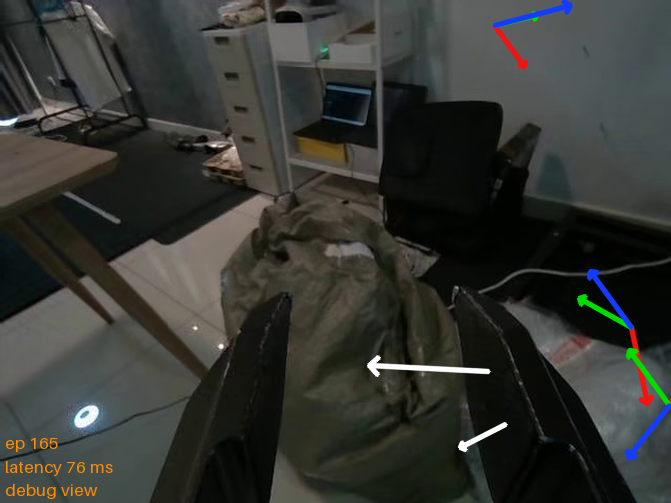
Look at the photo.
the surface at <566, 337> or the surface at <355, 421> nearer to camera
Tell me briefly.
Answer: The surface at <355, 421> is in front.
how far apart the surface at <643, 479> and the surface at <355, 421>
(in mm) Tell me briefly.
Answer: Around 483 mm.
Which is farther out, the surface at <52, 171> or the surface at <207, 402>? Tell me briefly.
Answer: The surface at <52, 171> is the farther one.
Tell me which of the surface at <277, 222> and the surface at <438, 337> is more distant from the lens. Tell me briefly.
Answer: That would be the surface at <277, 222>.
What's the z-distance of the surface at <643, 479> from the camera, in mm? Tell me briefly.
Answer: I'd estimate 707 mm.
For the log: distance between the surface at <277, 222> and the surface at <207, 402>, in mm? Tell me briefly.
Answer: ~844 mm
